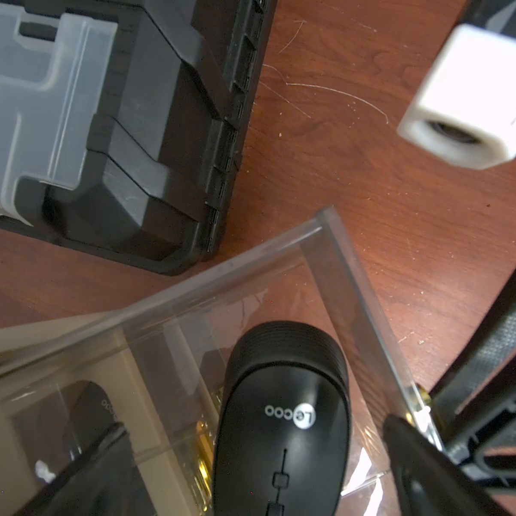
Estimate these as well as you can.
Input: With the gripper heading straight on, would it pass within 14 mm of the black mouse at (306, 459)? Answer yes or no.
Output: no
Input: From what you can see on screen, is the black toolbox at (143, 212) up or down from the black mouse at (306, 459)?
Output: up
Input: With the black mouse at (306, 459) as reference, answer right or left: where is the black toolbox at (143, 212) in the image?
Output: left
